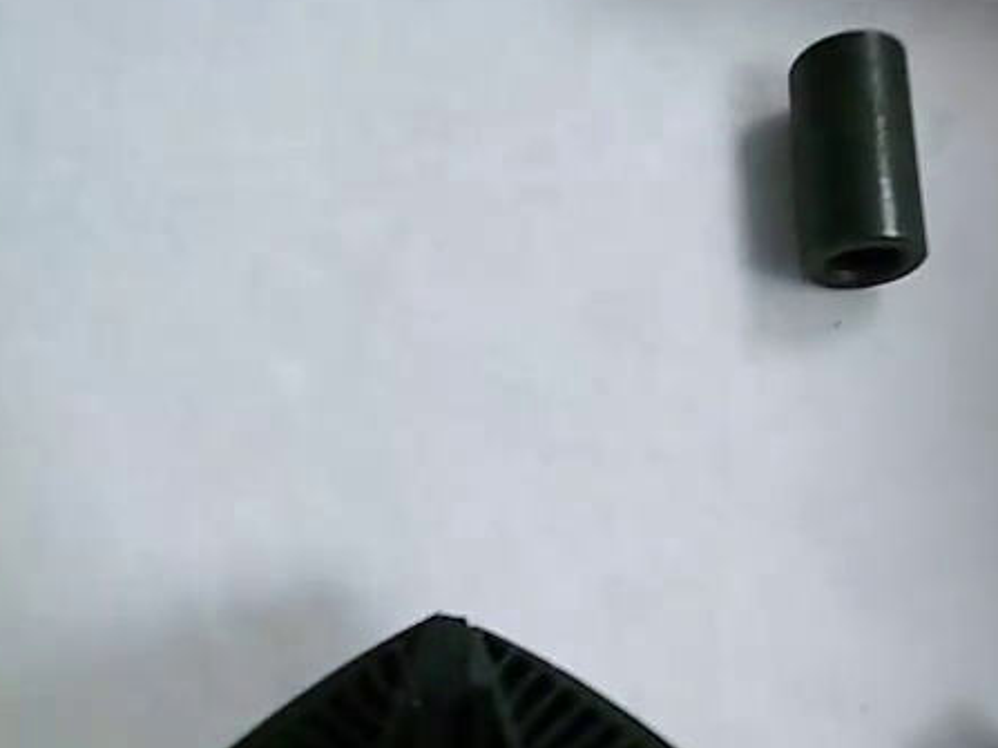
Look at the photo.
est. length of the loose black sleeve ... 4 cm
range to the loose black sleeve ... 15 cm
